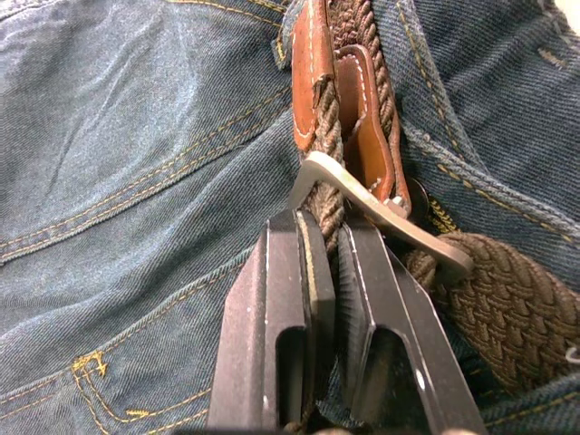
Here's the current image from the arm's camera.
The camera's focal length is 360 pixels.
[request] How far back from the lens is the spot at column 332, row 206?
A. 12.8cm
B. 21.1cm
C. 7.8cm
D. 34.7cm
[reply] C
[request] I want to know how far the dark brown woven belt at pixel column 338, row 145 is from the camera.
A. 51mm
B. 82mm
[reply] B
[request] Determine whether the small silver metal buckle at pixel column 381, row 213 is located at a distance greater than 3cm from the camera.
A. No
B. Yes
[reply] B
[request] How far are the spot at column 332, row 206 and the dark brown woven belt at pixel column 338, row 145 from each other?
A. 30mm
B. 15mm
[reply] B
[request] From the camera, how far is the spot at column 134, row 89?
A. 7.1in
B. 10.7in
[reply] A
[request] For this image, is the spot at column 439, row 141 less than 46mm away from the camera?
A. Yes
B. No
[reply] B
